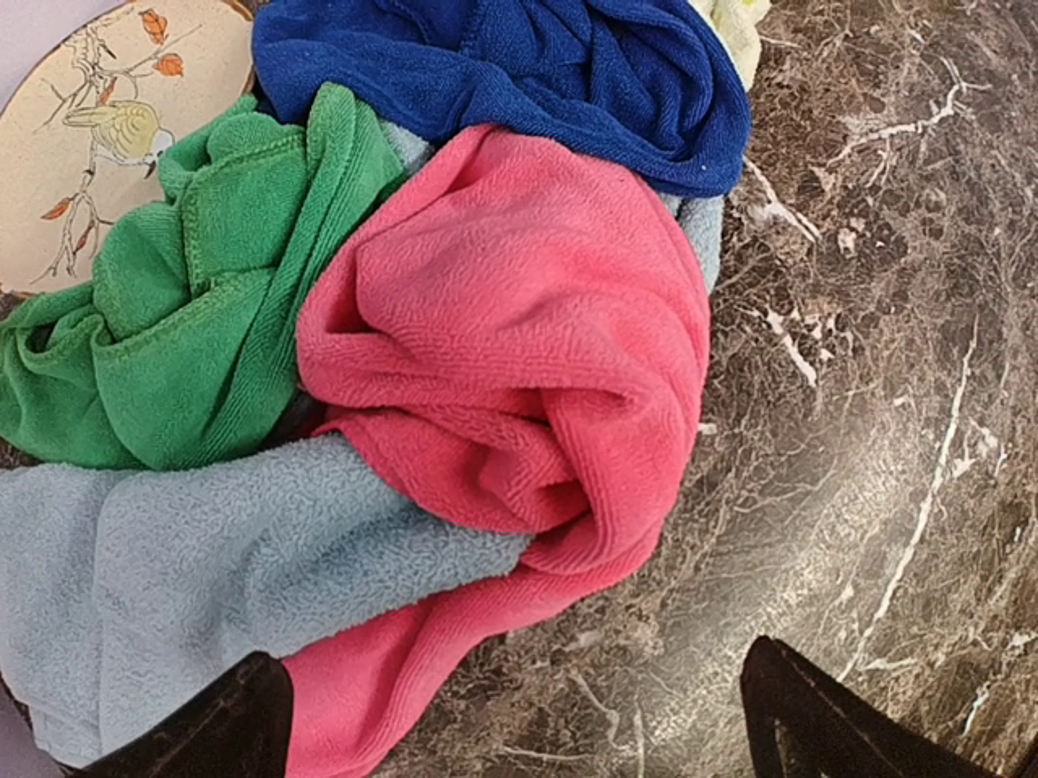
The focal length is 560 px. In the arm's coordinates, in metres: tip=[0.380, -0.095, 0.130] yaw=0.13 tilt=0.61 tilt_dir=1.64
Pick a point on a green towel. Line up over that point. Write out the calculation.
Green towel: pixel (156, 365)
Where the gripper would land: (508, 613)
Error right in the picture: about -0.116 m
Error up in the picture: about 0.077 m
Picture right, in the arm's axes = (cos(yaw), sin(yaw)) = (cos(0.13), sin(0.13)) = (0.992, 0.130)
Picture up, in the arm's axes = (-sin(yaw), cos(yaw)) = (-0.130, 0.992)
Move = error right * picture right + error up * picture up = -0.116 * (0.992, 0.130) + 0.077 * (-0.130, 0.992) = (-0.125, 0.061) m
Target = tip + move = (0.380, -0.095) + (-0.125, 0.061) = (0.255, -0.034) m
Distance to move = sqrt((-0.125)^2 + 0.061^2) = 0.139 m
Lined up before the move (within 0.02 m)? 0.139 >= 0.02, so no
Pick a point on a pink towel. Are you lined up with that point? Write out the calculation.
Pink towel: pixel (506, 333)
Where the gripper would land: (508, 613)
Error right in the picture: about 0.000 m
Error up in the picture: about 0.073 m
Picture right, in the arm's axes = (cos(yaw), sin(yaw)) = (cos(0.13), sin(0.13)) = (0.992, 0.130)
Picture up, in the arm's axes = (-sin(yaw), cos(yaw)) = (-0.130, 0.992)
Move = error right * picture right + error up * picture up = 0.000 * (0.992, 0.130) + 0.073 * (-0.130, 0.992) = (-0.009, 0.072) m
Target = tip + move = (0.380, -0.095) + (-0.009, 0.072) = (0.371, -0.023) m
Distance to move = sqrt((-0.009)^2 + 0.072^2) = 0.073 m
Lined up (within 0.02 m)? 0.073 >= 0.02, so no
